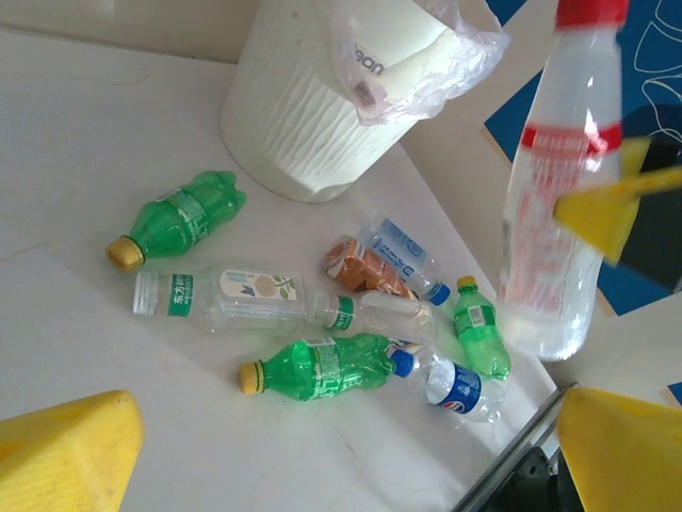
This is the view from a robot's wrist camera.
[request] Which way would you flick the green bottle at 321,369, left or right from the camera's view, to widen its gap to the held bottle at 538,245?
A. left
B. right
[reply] A.
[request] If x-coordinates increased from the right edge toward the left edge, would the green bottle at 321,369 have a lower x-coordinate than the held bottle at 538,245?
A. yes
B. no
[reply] B.
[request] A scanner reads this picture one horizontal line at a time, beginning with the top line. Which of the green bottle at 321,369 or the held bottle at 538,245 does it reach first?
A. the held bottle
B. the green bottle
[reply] A.
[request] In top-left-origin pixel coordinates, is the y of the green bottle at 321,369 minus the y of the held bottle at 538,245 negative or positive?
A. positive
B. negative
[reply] A.
